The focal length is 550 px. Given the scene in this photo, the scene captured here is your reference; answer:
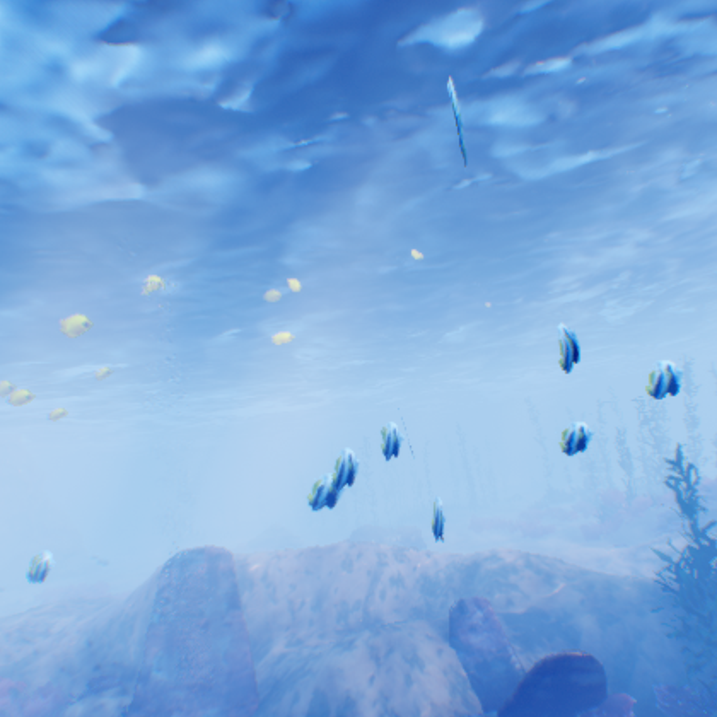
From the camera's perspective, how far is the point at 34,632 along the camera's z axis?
1821 cm

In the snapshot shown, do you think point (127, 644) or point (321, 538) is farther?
point (321, 538)

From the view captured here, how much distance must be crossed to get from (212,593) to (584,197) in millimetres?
15668

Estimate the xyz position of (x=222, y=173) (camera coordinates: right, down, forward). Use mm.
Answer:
(-3095, -4301, 13596)

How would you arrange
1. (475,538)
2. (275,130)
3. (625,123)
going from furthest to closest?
(475,538)
(625,123)
(275,130)

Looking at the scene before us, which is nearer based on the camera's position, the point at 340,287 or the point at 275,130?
the point at 275,130

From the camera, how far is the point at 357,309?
1036 inches

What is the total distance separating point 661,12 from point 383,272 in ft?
42.4

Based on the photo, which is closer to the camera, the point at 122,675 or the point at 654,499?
the point at 122,675

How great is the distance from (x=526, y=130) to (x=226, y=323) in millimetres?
16630

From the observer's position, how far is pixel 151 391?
40140mm

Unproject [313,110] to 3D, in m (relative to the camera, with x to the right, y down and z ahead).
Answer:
(-0.84, -5.00, 11.64)

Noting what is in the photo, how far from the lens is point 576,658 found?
827 centimetres

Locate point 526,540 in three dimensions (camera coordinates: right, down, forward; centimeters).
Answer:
(894, 962, 2745)

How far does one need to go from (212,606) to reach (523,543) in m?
18.4

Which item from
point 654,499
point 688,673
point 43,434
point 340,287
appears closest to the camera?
point 688,673

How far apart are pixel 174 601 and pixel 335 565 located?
167 inches

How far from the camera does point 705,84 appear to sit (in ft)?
39.3

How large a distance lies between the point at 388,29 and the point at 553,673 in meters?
11.2

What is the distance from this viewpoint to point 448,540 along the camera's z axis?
108 feet

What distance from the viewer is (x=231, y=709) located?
10877mm

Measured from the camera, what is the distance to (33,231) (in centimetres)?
1541

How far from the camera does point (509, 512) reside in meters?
40.8
